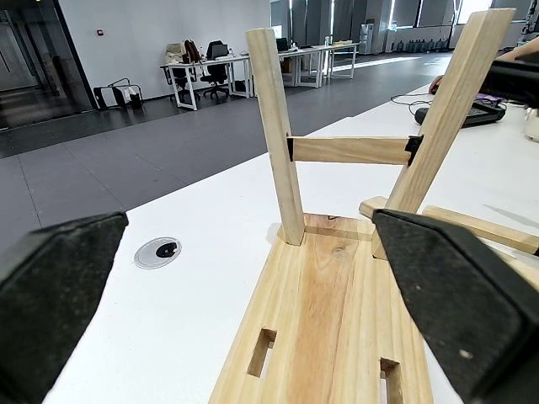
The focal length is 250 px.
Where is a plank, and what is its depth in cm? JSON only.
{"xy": [283, 177], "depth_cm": 25.4}
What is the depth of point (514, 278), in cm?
5.1
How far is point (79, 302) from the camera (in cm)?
7.2
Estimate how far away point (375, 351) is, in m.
0.188
